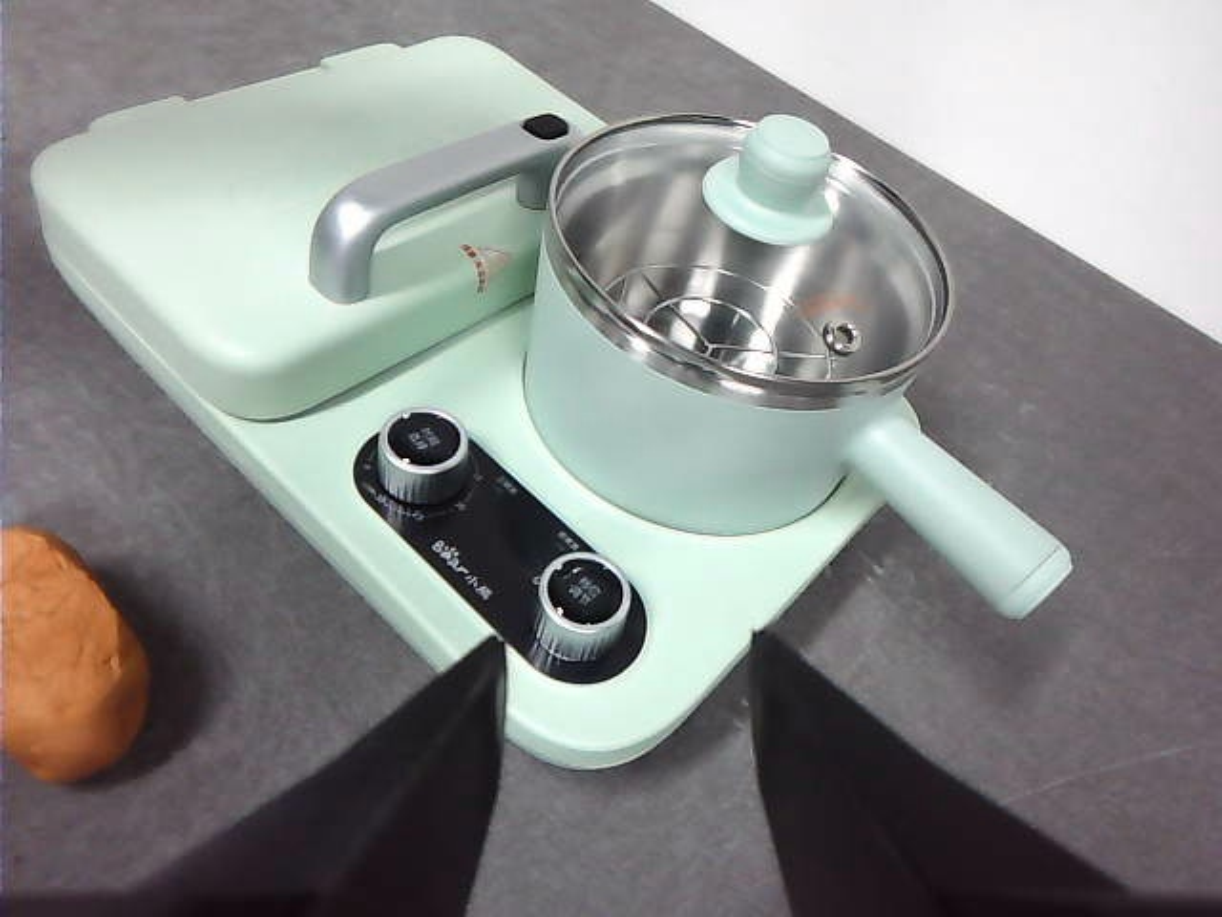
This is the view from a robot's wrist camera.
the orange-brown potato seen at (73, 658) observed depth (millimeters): 277
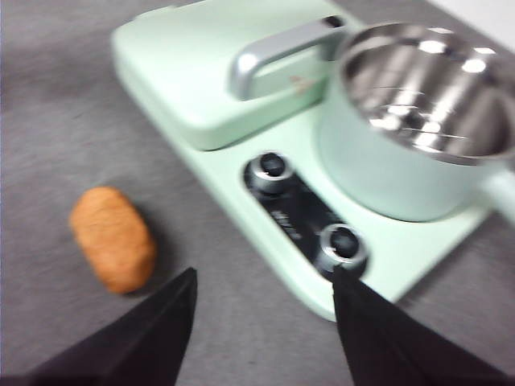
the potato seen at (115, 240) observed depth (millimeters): 279
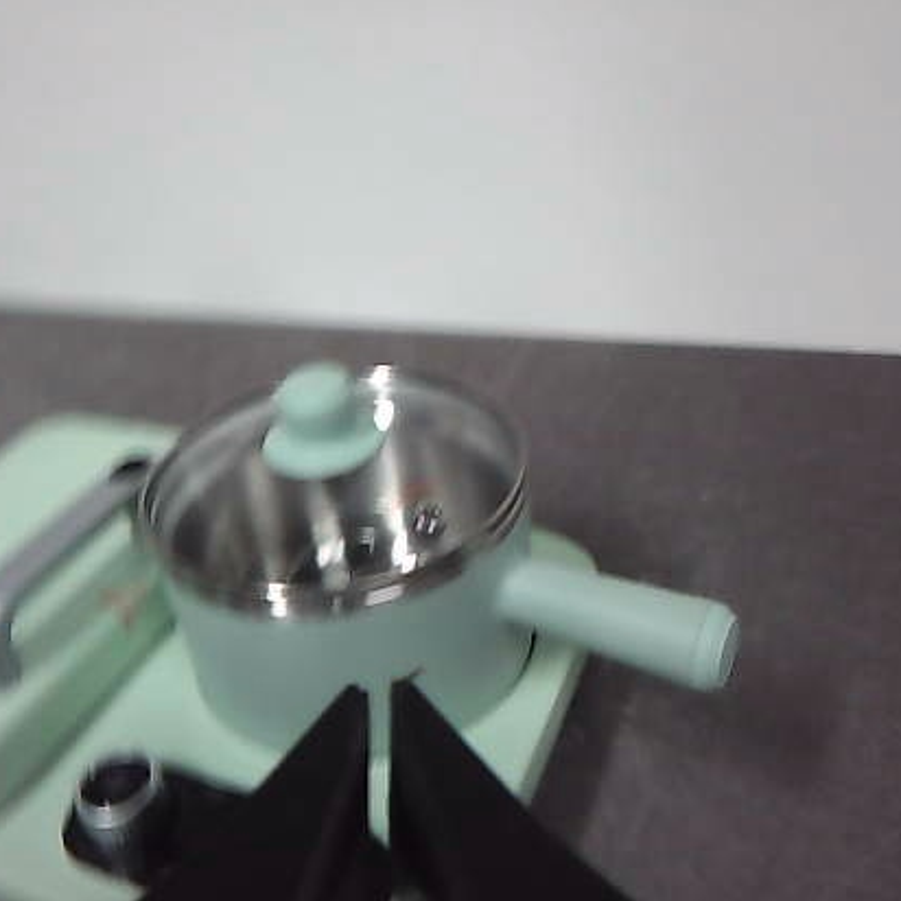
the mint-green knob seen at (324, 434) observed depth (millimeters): 381
